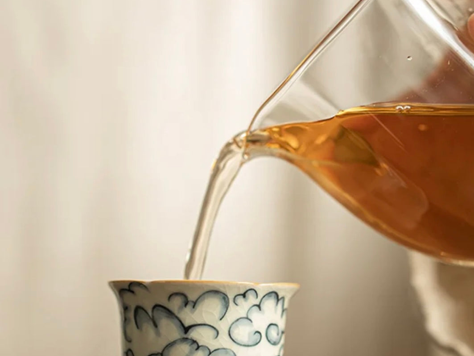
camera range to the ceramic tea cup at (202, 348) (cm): 43.1
